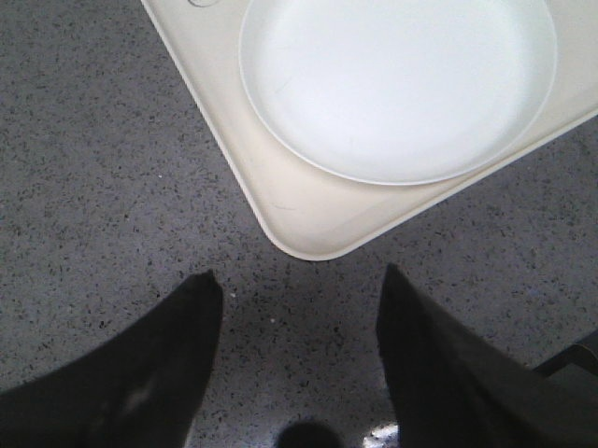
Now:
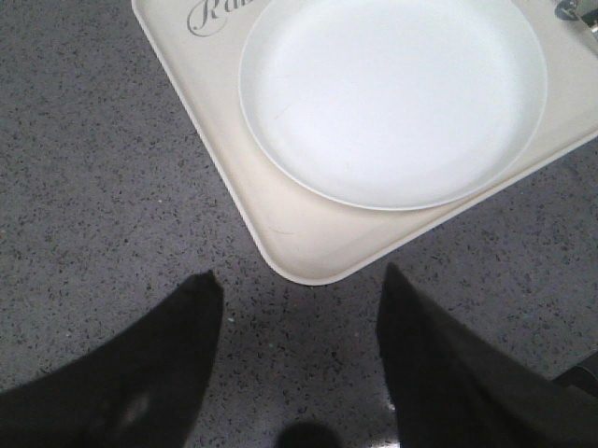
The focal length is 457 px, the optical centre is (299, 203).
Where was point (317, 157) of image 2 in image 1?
[319, 131]
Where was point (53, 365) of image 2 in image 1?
[55, 340]
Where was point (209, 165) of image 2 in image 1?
[210, 140]
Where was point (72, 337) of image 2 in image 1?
[73, 312]
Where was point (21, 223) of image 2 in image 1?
[20, 198]
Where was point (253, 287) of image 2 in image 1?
[255, 262]
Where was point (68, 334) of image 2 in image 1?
[69, 309]
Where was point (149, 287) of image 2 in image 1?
[151, 263]
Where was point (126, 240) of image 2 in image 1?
[126, 215]
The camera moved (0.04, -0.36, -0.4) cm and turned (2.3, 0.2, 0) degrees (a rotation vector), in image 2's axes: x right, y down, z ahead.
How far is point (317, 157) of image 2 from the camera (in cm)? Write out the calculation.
Same point in image 1: (319, 131)
Lens distortion: small
Without the rotation = (319, 131) rotated by (-2.3, -0.2, 0) degrees = (317, 150)
Shift in y = 150 − 157 = -7 px, too small to triangulate
Estimated depth ≈ 28.5 cm
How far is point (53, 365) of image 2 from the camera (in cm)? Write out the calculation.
Same point in image 1: (55, 340)
Lens distortion: small
Without the rotation = (55, 340) rotated by (-2.3, -0.2, 0) degrees = (50, 361)
Shift in y = 361 − 365 = -4 px, too small to triangulate
Estimated depth ≈ 25.3 cm
